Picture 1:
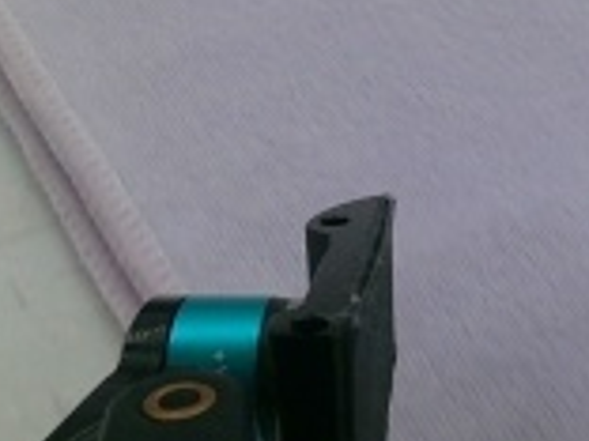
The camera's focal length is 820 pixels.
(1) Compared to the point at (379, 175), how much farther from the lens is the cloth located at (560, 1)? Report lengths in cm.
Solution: roughly 3.5cm
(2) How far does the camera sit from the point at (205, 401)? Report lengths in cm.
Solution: roughly 7.2cm
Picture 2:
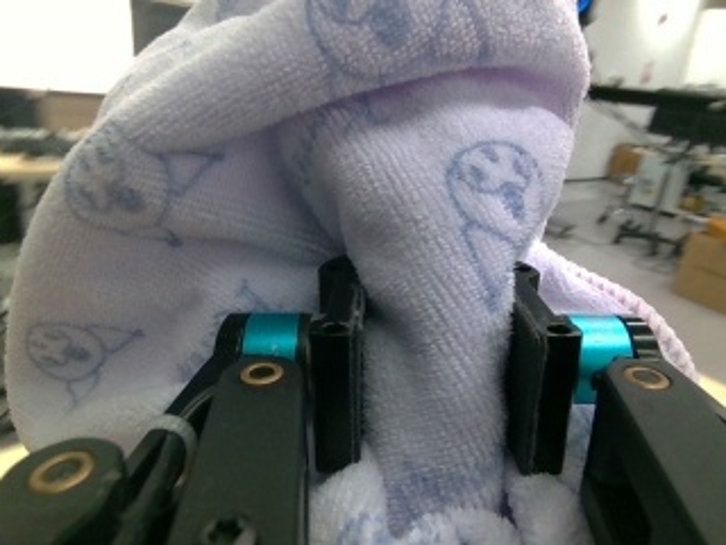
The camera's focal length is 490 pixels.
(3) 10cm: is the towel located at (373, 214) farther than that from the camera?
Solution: no
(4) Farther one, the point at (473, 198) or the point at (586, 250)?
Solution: the point at (586, 250)
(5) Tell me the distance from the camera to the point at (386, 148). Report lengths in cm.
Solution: roughly 8.4cm
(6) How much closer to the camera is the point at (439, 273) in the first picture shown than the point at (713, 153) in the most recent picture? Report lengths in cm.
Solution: 335.3cm
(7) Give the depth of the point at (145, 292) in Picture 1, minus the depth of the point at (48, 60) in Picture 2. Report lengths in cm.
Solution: -155.1cm
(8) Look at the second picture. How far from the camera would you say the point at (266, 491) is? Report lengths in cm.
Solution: roughly 5.2cm
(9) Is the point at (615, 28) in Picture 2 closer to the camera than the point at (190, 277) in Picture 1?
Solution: no
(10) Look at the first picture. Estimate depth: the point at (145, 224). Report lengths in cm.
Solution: roughly 14.7cm
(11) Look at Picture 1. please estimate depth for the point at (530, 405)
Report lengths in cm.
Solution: roughly 12.7cm
